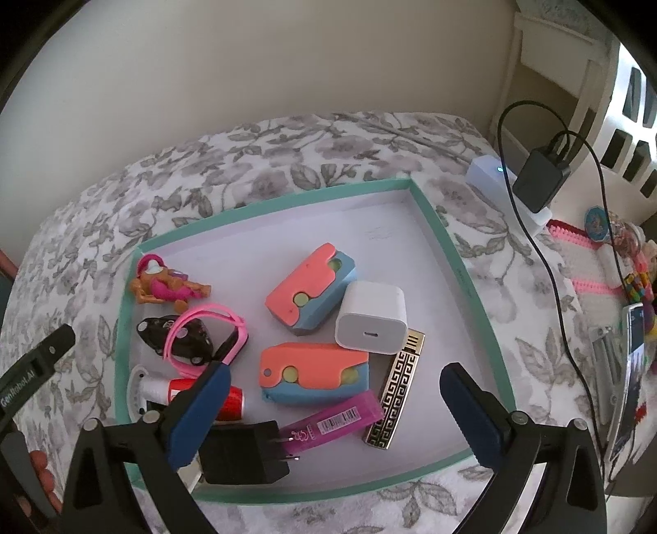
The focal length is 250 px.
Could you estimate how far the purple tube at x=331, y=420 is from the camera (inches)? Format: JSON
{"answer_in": 5.2}
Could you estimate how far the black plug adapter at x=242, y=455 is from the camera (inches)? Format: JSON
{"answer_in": 4.4}
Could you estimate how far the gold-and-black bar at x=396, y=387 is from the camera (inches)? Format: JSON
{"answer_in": 5.6}
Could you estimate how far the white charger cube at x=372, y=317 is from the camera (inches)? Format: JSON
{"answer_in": 5.5}
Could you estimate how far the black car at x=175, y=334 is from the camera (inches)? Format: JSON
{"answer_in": 5.9}
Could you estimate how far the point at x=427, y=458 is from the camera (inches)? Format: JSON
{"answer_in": 5.3}
